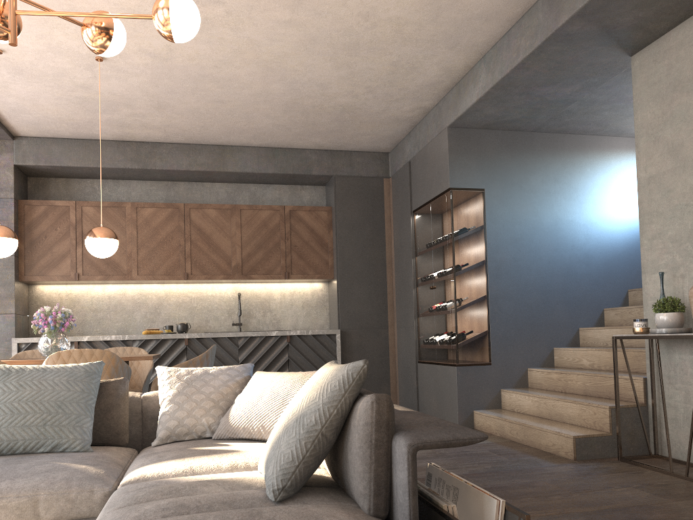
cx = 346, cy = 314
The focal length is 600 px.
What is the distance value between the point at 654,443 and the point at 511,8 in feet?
10.1

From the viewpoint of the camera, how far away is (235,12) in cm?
401

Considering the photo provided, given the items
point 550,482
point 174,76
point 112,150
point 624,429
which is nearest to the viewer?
point 550,482

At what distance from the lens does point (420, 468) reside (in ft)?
12.6

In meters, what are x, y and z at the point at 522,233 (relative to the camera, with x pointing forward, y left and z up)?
(5.60, -1.65, 0.76)

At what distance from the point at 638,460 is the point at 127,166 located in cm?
559

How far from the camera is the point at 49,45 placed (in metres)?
4.38

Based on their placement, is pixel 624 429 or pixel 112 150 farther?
pixel 112 150

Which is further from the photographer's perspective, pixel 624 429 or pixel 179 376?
pixel 624 429

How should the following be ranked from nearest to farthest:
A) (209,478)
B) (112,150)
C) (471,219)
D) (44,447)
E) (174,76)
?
(209,478), (44,447), (174,76), (471,219), (112,150)

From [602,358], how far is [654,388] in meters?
0.98

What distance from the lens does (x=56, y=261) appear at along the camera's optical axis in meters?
6.38

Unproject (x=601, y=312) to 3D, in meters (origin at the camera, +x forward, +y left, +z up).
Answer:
(5.76, -2.45, 0.02)

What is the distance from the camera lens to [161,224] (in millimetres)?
6647

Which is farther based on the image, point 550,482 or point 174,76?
point 174,76

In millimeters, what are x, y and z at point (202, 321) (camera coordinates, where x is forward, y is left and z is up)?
(7037, 1693, -76)

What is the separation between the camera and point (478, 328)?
5457 millimetres

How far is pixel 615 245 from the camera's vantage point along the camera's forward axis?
5827 mm

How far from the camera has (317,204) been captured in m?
7.42

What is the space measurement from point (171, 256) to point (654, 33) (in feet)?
16.3

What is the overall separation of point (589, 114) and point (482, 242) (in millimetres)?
1433

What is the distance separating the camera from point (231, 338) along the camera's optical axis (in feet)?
21.5

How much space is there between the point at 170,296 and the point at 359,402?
220 inches
